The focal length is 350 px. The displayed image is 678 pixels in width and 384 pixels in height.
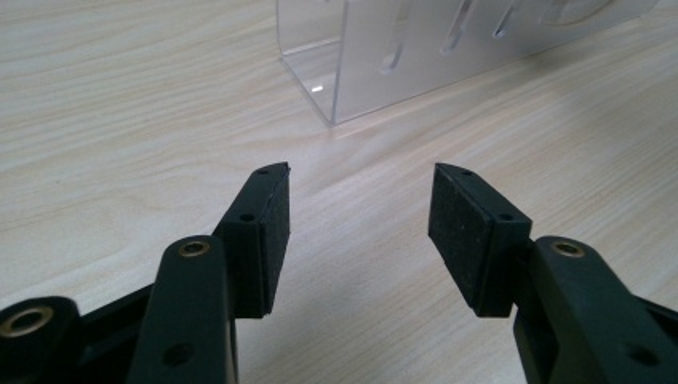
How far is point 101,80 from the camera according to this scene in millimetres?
187

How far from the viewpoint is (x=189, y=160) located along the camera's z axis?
165 mm

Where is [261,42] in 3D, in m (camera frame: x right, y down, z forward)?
(-0.049, -0.094, 0.217)

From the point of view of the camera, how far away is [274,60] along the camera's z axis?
0.686 feet

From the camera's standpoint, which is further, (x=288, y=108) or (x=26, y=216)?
(x=288, y=108)

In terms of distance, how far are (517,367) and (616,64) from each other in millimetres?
232

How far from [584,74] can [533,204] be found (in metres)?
0.13

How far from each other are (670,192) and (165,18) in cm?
31.1

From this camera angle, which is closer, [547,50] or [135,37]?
[135,37]

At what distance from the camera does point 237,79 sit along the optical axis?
0.20m

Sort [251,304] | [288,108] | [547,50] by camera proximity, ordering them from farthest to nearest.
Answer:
[547,50] > [288,108] > [251,304]

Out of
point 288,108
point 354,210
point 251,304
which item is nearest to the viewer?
point 251,304

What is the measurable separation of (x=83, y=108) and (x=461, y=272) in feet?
0.64

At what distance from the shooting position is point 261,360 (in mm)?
123

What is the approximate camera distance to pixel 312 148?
0.579 feet

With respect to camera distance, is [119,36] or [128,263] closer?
[128,263]

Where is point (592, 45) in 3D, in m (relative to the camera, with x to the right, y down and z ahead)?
(0.187, -0.108, 0.254)

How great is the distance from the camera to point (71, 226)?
142 mm

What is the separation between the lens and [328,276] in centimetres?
14.2

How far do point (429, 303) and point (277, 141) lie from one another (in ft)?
0.34

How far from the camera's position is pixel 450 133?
0.19 meters

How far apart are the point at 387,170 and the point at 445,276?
0.06 m

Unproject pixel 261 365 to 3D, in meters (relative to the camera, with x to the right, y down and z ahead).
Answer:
(-0.027, 0.061, 0.122)
